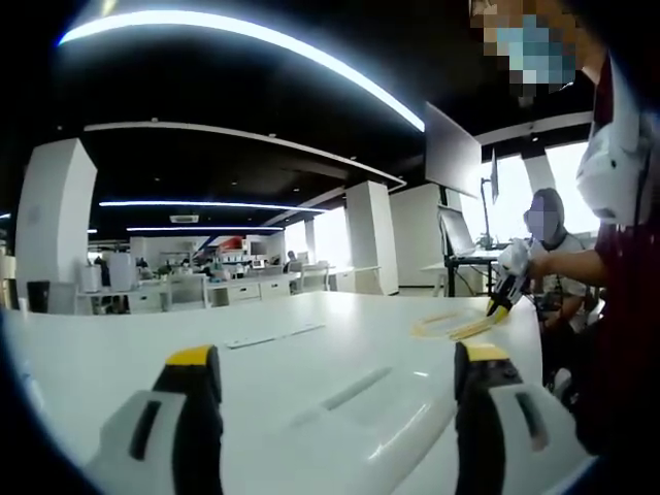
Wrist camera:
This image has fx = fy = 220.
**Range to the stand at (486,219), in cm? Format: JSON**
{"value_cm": 142.5}

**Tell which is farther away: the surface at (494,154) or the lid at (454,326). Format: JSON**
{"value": "surface at (494,154)"}

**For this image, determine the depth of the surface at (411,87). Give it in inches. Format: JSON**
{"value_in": 82.1}

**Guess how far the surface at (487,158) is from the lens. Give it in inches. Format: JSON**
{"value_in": 135.5}

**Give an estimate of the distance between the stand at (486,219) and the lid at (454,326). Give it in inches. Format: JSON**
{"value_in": 55.5}

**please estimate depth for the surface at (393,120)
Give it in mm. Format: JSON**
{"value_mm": 2900}

